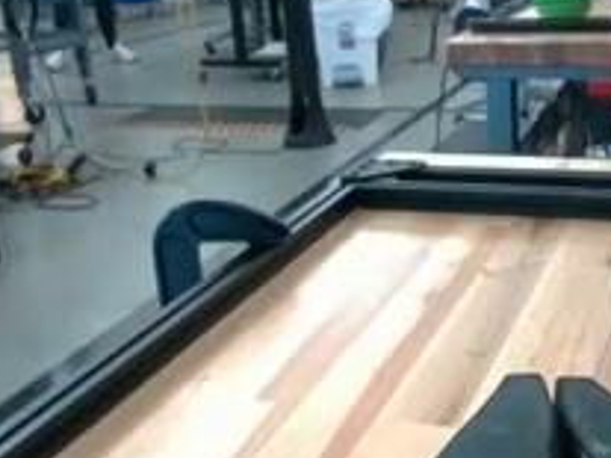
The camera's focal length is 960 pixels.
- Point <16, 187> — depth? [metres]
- 4.439 metres
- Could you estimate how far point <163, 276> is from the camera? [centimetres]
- 73.3 centimetres
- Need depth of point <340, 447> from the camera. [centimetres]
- 46.5 centimetres
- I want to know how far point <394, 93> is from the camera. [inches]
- 218.6 inches
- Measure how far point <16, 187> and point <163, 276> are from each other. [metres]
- 3.879 metres
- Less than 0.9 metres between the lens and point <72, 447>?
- Yes
